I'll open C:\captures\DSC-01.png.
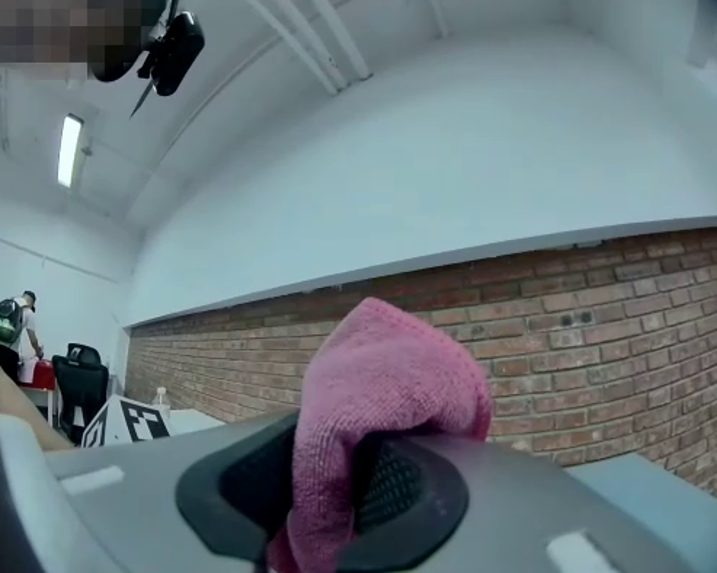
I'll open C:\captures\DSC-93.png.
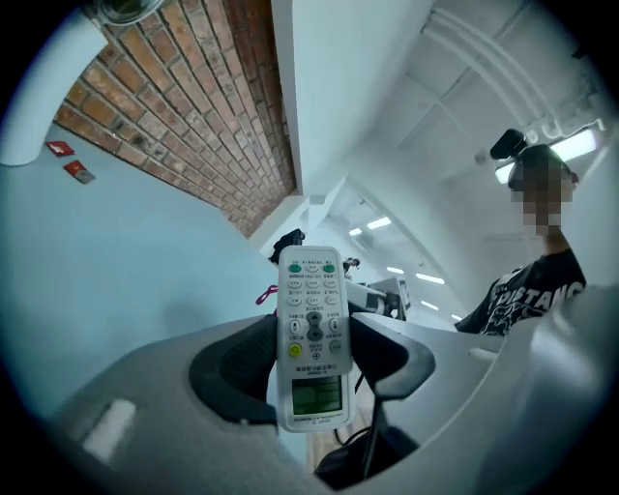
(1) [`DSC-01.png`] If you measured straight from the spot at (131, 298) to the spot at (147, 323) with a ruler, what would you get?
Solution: 1.058 m
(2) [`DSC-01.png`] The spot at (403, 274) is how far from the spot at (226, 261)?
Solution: 1.001 m
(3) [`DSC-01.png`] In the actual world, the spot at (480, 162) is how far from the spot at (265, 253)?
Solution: 0.964 m
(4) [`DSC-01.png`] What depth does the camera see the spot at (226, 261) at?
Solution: 1.141 m
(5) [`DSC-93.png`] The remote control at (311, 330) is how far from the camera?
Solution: 0.082 m
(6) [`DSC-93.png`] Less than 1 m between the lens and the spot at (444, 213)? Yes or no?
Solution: no
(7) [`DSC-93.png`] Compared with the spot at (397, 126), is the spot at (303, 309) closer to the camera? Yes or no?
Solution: yes
